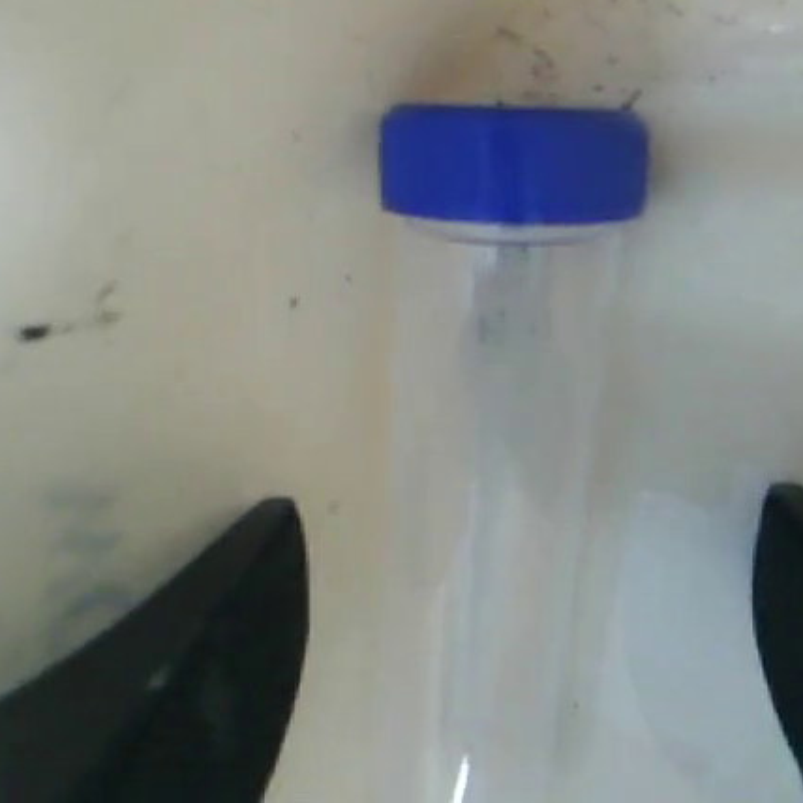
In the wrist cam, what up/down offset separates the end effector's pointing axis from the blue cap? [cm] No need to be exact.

5cm up

